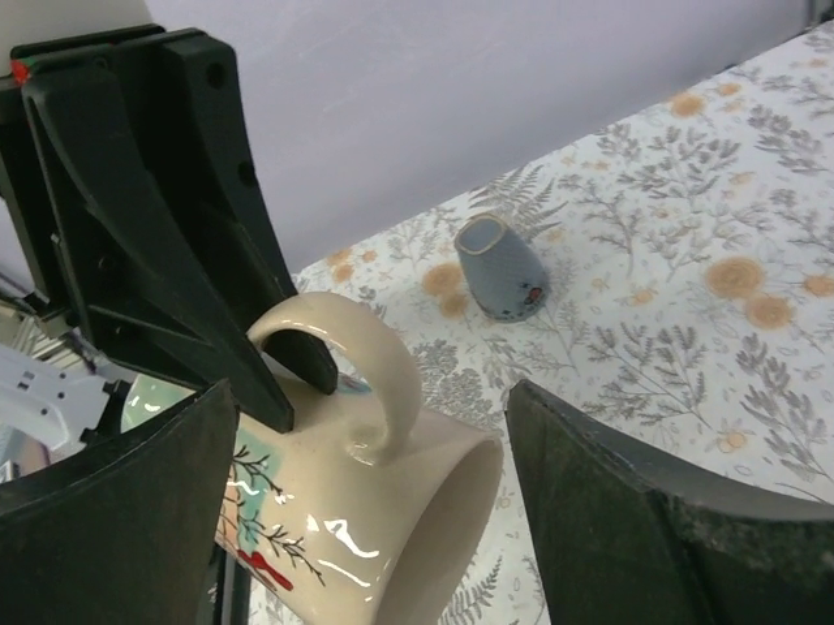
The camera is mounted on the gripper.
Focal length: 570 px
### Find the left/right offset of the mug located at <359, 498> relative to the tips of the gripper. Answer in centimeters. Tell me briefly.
For the mug located at <359, 498>: 0.4 centimetres to the left.

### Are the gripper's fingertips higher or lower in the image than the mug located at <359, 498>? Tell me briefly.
The gripper's fingertips are higher in the image.

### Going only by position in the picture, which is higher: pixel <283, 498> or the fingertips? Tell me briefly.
The fingertips are higher in the picture.

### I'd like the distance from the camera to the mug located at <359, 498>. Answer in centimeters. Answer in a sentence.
I'd estimate 17.1 centimetres.

